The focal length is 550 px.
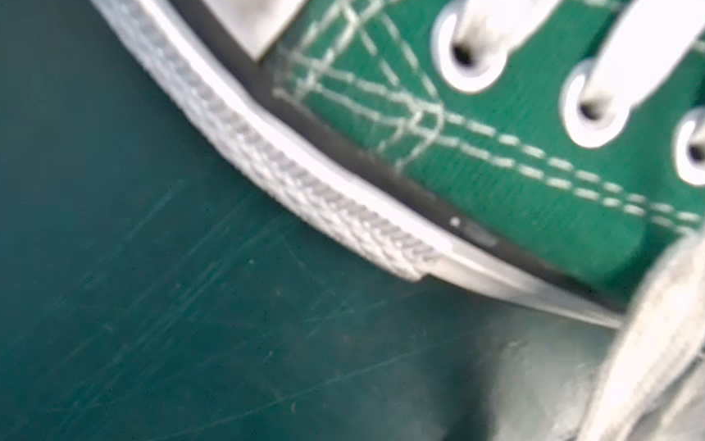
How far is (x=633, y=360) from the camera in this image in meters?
0.074

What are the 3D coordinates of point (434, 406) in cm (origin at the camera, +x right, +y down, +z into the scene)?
(1.6, 3.6, 10.6)

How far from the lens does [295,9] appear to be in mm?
72

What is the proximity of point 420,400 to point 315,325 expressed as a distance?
0.083 ft

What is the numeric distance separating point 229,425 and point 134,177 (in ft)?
0.152

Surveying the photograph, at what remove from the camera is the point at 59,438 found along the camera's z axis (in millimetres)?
97

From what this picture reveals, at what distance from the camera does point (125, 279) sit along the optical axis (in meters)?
0.102

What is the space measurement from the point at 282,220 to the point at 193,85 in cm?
3.2

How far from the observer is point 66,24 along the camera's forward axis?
105mm

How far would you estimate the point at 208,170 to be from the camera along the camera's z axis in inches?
4.15

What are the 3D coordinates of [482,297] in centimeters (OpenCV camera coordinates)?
(2.6, 1.5, 10.9)

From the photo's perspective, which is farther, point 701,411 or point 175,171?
point 175,171

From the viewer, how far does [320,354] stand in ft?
0.343

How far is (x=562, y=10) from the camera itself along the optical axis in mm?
73

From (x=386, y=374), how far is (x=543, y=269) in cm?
3.9

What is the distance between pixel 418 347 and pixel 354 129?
0.049 meters

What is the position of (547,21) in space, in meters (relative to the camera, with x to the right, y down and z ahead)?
(0.024, -0.022, 0.073)

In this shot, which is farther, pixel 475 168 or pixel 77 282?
pixel 77 282

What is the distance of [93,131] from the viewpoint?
10.4 cm

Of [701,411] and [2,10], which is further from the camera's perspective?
[2,10]

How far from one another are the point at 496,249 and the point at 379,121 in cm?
2.4
